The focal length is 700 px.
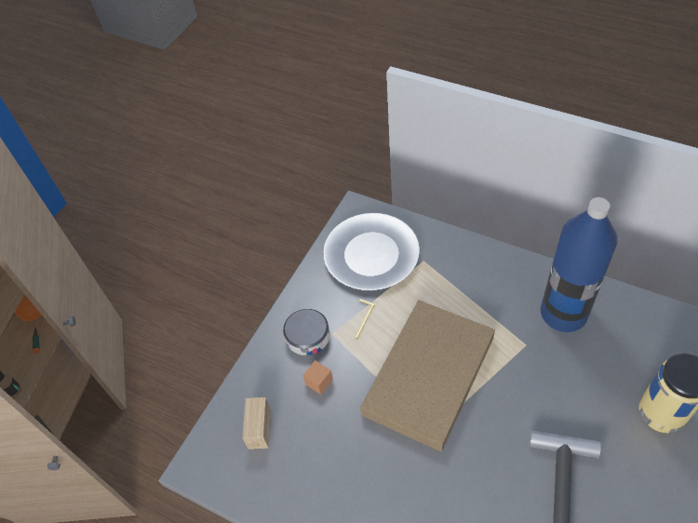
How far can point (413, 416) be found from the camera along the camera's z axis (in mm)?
1175

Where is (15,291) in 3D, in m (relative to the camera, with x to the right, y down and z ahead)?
(-0.892, 0.081, 1.871)

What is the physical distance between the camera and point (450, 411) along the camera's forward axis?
3.854 ft

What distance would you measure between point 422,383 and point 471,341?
123 mm

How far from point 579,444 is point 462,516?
0.225 m

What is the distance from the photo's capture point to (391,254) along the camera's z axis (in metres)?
1.414

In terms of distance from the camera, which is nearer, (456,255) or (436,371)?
(436,371)

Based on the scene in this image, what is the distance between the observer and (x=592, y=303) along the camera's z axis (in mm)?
1227

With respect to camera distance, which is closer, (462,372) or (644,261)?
(462,372)

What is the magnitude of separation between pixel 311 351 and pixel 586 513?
536 mm

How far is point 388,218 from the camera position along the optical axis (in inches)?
57.30

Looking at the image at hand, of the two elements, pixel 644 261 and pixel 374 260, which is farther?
pixel 644 261

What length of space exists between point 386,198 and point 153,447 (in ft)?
3.888

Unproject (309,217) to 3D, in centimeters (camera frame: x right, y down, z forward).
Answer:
(-14.6, -16.3, 257.1)

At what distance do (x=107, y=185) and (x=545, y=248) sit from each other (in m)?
1.777

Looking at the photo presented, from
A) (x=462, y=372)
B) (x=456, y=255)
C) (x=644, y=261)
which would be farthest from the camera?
(x=644, y=261)

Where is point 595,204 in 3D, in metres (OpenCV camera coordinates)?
(0.375, -0.087, 1.060)

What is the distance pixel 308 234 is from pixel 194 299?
46.6cm

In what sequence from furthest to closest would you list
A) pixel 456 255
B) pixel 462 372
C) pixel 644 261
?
pixel 644 261
pixel 456 255
pixel 462 372

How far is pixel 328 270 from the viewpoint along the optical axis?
54.66 inches

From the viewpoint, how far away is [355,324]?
133.0cm

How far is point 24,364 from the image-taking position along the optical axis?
201.4cm

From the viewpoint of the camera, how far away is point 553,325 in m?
1.284
